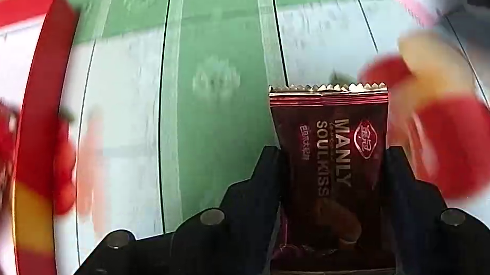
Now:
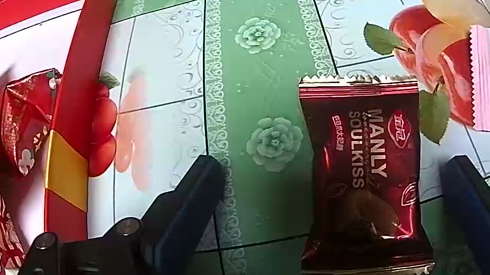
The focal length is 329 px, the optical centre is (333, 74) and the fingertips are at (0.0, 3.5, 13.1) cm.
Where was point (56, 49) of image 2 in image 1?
[18, 75]
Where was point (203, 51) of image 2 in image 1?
[159, 92]
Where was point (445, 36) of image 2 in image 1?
[418, 92]
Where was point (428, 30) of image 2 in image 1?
[399, 82]
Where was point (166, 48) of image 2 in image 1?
[123, 84]
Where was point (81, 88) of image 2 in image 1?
[40, 125]
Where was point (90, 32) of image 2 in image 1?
[48, 60]
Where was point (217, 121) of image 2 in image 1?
[171, 175]
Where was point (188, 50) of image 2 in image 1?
[145, 89]
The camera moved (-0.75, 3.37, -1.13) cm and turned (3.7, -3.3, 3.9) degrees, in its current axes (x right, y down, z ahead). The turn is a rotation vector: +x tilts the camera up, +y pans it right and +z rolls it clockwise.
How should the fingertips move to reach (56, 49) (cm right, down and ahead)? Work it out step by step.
Match in image 1: (18, 75)
Lens distortion: too large to triangulate
Depth by eye ≈ 14.6 cm
Right of the camera ≈ -16.7 cm
Down from the camera ≈ -1.5 cm
From the fingertips = (right, down, depth) − fingertips = (-16.7, -1.5, 14.6) − (0.0, 3.5, 13.1) = (-16.7, -5.0, 1.5) cm
Would closing now pinch that exact spot? no
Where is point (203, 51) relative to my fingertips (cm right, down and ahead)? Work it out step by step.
Match in image 1: (159, 92)
Lens distortion: significant, but it mostly cancels in the depth
Without the rotation = (159, 92) rotated by (-3.7, 3.3, -3.9) degrees = (184, 124)
Shift in y = 124 − 51 = 73 px
Pixels from centre = 124 − 74 = 50 px
Depth = (focal length × move down − pixels from centre × move ahead) ÷ shift = (329 × 3.37 − 50 × (-1.13)) ÷ 73 = (1108.73 − (-56.5)) ÷ 73 = 1165.23 ÷ 73 = 16.0 cm
Right of the camera ≈ -6.7 cm
Down from the camera ≈ -1.2 cm
From the fingertips = (right, down, depth) − fingertips = (-6.7, -1.2, 16.0) − (0.0, 3.5, 13.1) = (-6.7, -4.7, 2.9) cm
Would closing now pinch that exact spot? no
